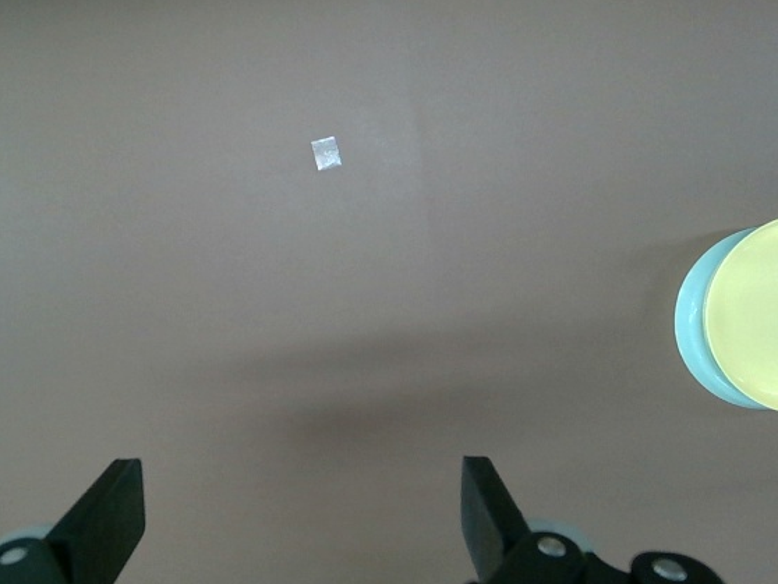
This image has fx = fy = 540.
How far ahead of your fingertips is the small white scrap at (326,155), counting only the way the gripper faces?
~38.4 cm
How far is the small white scrap at (326,155) displaced vertically from the end effector's aim, in the end effector frame?
up by 13.8 cm
